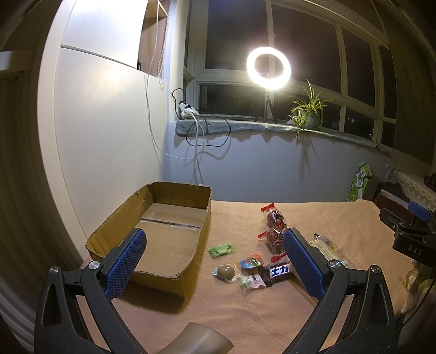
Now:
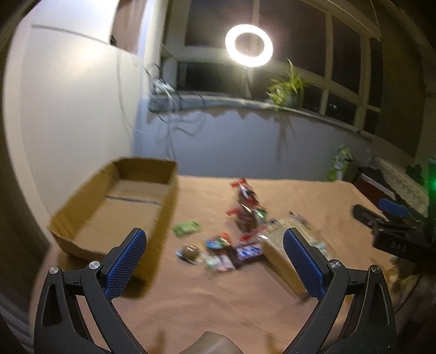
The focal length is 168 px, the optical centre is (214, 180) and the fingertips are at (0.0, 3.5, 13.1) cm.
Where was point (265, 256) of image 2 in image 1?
[293, 274]
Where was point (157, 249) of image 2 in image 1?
[194, 270]
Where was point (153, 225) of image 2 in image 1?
[193, 248]
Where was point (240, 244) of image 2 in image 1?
[270, 264]
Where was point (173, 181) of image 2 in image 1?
[207, 205]
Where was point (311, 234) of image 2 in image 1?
[334, 253]
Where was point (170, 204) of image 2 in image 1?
[206, 227]
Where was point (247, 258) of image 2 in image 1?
[277, 276]
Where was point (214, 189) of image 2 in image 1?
[245, 213]
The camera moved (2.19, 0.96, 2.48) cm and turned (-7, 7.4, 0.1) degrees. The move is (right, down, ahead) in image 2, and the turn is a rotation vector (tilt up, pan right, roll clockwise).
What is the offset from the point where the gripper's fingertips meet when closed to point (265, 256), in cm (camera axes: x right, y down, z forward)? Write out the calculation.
Match in image 1: (293, 274)
Lens distortion: too large to triangulate
Depth by eye ≈ 21.6 cm
Right of the camera ≈ 7.4 cm
Down from the camera ≈ 11.0 cm
From the fingertips = (right, down, depth) − fingertips = (7.4, 11.0, 21.6) − (0.0, 3.5, 13.1) = (7.4, 7.5, 8.5) cm
Between the fingers? no
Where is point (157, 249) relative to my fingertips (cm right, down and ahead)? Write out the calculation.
Match in image 1: (194, 270)
Lens distortion: too large to triangulate
Depth by eye ≈ 21.7 cm
Right of the camera ≈ -8.3 cm
Down from the camera ≈ 10.1 cm
From the fingertips = (right, down, depth) − fingertips = (-8.3, 10.1, 21.7) − (0.0, 3.5, 13.1) = (-8.3, 6.6, 8.6) cm
Between the fingers? no
